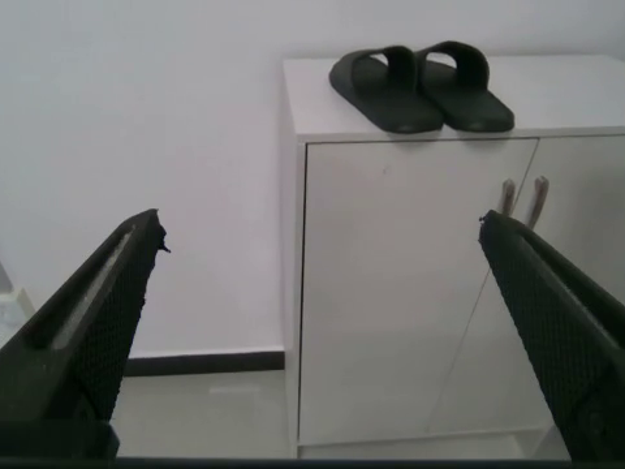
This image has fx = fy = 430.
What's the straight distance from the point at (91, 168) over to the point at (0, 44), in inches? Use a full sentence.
The distance separating the point at (91, 168) and the point at (0, 44) is roughly 6.1 in.
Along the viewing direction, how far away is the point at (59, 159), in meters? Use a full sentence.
The point at (59, 159) appears at a camera distance of 0.495 m.
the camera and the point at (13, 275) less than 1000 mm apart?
Yes
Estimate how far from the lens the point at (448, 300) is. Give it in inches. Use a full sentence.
The distance between the lens and the point at (448, 300) is 17.0 in.
